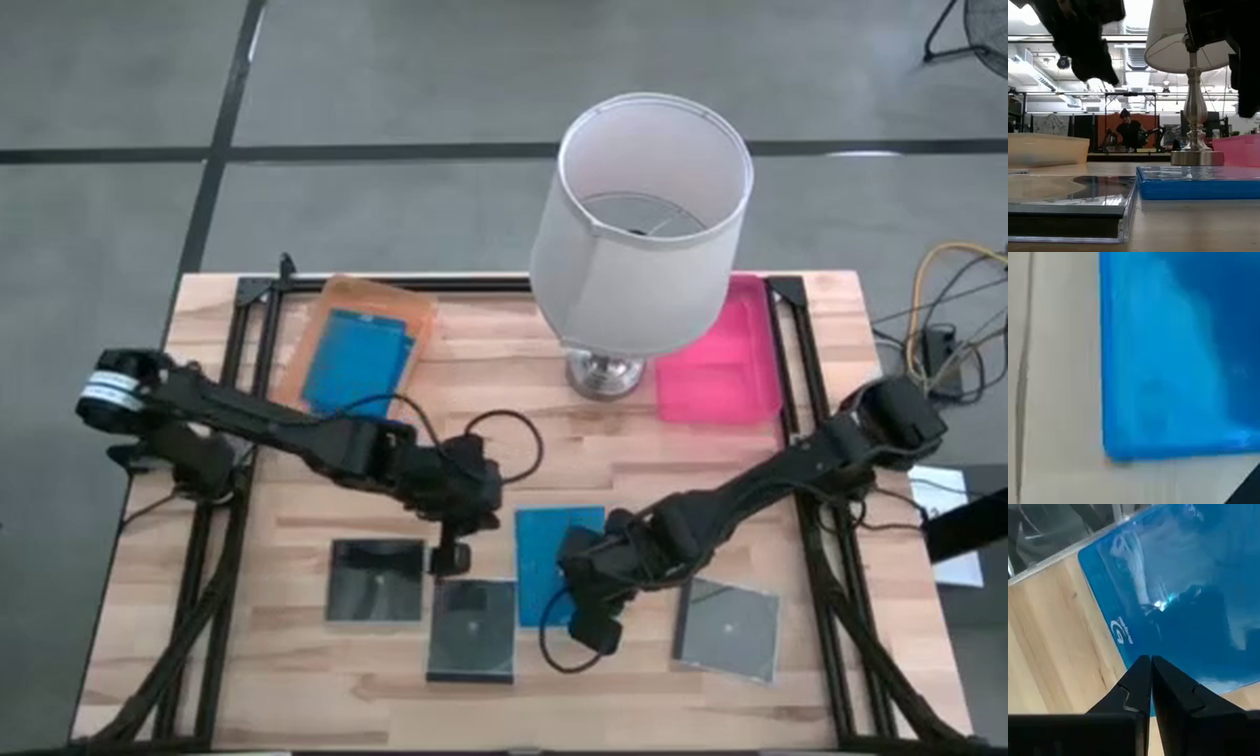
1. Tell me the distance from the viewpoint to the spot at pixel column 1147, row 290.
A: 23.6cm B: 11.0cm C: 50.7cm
A
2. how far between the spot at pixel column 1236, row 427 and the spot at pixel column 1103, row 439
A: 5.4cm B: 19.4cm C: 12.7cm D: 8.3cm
A
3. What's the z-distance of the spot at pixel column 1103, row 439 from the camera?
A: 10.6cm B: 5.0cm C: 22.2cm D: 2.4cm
C
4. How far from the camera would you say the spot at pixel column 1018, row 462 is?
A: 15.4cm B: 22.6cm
B
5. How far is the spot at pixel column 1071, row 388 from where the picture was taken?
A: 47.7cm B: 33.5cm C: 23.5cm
C
